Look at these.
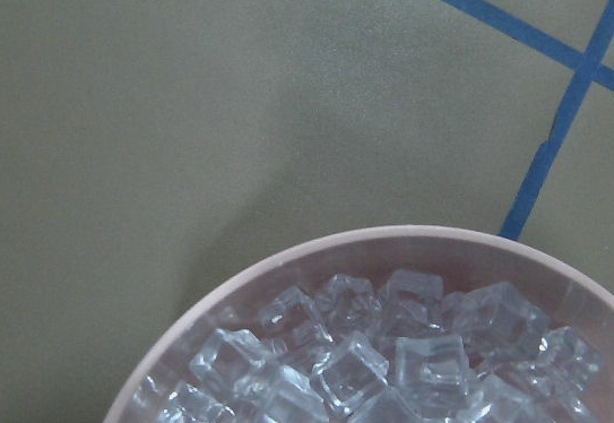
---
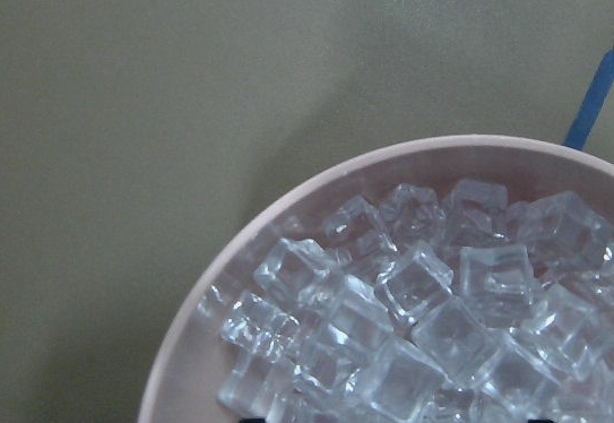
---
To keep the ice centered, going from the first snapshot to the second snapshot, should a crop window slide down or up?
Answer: up
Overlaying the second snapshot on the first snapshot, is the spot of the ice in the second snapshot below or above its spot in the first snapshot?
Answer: above
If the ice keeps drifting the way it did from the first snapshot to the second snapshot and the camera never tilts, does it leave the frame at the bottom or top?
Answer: top
